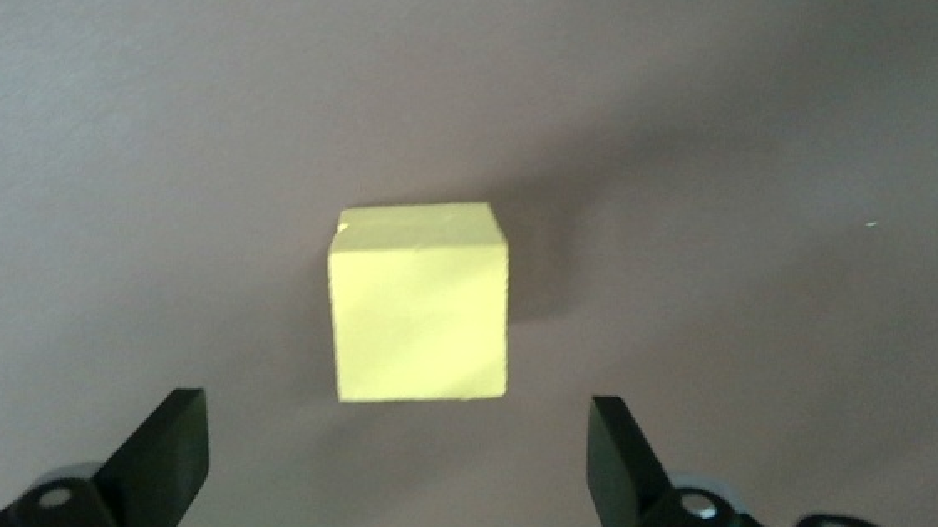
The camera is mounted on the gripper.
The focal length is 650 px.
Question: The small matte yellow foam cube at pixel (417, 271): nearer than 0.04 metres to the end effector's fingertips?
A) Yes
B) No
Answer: B

